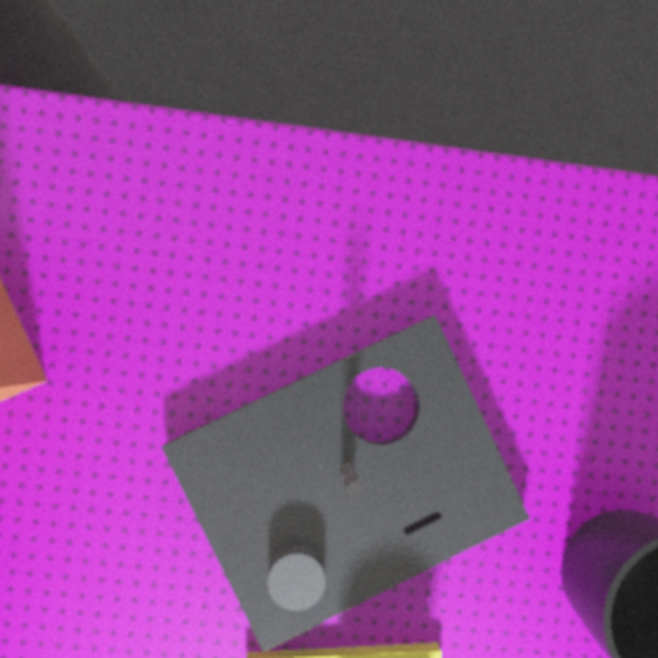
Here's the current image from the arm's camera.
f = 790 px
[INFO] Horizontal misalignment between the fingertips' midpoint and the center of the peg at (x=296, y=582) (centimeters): 8 cm
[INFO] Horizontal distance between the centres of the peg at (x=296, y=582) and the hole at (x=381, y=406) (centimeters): 9 cm
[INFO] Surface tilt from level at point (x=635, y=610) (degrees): 1°
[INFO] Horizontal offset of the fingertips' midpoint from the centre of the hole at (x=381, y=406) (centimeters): 2 cm
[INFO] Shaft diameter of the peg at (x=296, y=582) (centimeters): 3 cm
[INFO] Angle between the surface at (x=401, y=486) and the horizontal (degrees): 0°
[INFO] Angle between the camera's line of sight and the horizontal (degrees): 88°
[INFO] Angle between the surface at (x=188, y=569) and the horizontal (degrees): 0°
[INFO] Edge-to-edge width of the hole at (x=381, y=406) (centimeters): 4 cm
